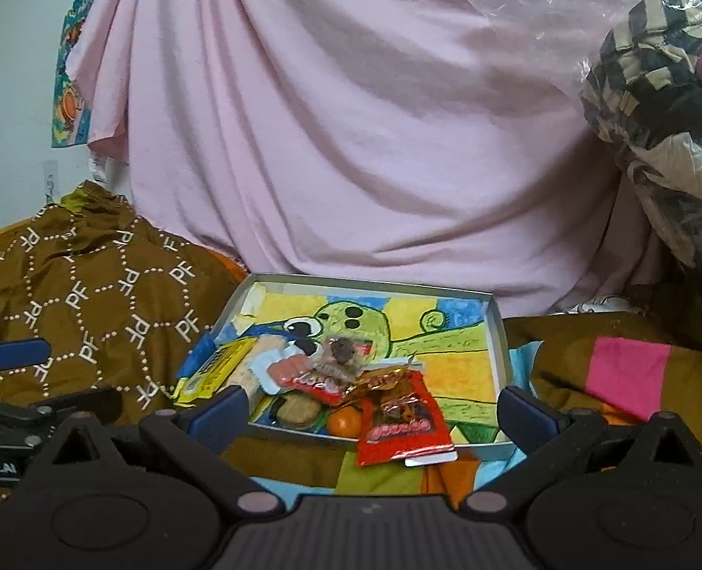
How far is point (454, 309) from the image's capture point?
20.21 inches

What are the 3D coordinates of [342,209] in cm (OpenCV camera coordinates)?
(-1.2, -10.3, 52.7)

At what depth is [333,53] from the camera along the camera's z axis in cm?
47.2

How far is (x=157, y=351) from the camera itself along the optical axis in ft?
1.26

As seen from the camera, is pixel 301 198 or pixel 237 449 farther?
pixel 301 198

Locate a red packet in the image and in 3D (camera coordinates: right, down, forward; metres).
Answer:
[404, 422], at (0.046, 0.120, 0.324)

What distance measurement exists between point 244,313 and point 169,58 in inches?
16.22

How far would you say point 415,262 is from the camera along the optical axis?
529 millimetres

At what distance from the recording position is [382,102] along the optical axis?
0.49 metres

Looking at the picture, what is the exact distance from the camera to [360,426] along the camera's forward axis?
34.6 centimetres

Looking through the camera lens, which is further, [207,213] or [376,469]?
[207,213]

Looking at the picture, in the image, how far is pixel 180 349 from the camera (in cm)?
41.0

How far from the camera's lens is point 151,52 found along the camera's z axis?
19.01 inches

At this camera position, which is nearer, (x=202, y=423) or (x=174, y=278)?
(x=202, y=423)

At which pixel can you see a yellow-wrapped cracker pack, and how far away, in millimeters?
[223, 364], 385 millimeters

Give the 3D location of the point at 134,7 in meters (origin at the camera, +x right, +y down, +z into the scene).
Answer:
(-0.383, -0.480, 0.466)

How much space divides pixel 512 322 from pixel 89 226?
0.59m

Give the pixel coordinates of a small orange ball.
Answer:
[345, 423]

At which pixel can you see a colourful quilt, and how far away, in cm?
[628, 377], 30.6 cm

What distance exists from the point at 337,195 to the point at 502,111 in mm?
260

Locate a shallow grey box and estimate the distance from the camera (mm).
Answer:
(499, 345), 443 mm

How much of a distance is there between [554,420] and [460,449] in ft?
0.84
